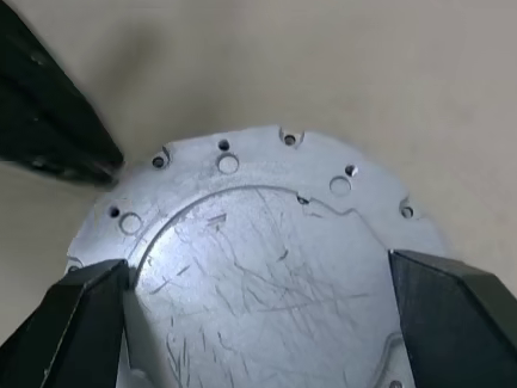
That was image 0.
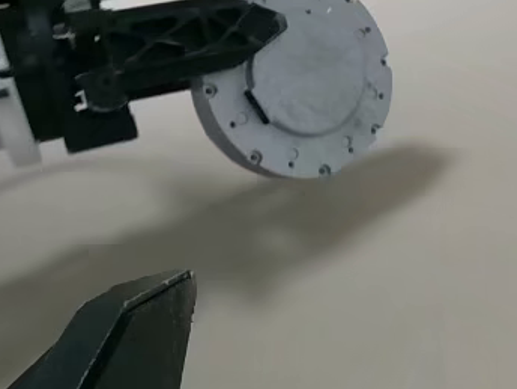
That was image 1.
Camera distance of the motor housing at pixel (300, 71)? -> That's 25.4cm.
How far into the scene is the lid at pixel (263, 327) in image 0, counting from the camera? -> I'd say 9.6cm.
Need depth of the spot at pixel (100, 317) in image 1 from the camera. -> It's roughly 8.0cm from the lens.
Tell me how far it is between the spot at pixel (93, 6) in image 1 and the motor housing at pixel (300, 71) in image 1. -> Looks like 8.5cm.
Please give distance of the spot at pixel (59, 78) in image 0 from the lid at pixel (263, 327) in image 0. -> It comes to 7.1cm.
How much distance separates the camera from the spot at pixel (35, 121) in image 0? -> 9.7cm or so.
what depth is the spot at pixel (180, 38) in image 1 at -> 22.6cm, roughly.
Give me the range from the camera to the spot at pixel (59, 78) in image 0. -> It's about 10.1cm away.
